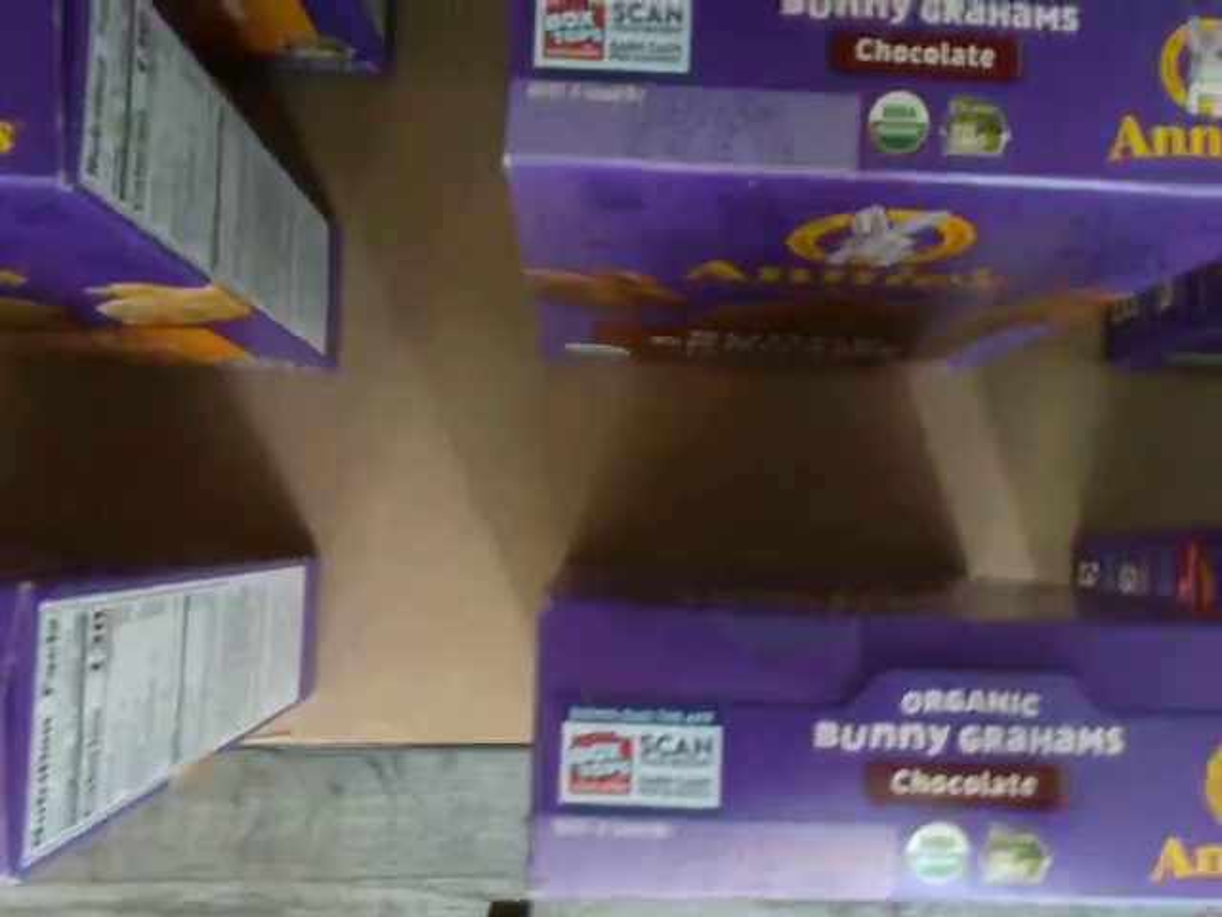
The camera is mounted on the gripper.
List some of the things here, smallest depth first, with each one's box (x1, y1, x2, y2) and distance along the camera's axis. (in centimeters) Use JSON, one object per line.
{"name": "purple bunny grahams box", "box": [531, 586, 1222, 902], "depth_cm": 18.0}
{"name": "purple bunny grahams box", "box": [506, 0, 1222, 363], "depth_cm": 19.1}
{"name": "purple bunny grahams box", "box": [0, 560, 317, 883], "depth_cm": 21.3}
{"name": "purple bunny grahams box", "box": [0, 0, 340, 367], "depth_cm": 21.6}
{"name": "purple bunny grahams box", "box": [1075, 529, 1222, 619], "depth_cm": 33.2}
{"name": "purple bunny grahams box", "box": [1106, 262, 1222, 369], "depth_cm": 35.9}
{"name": "brown cardboard box", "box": [0, 0, 1222, 743], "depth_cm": 38.0}

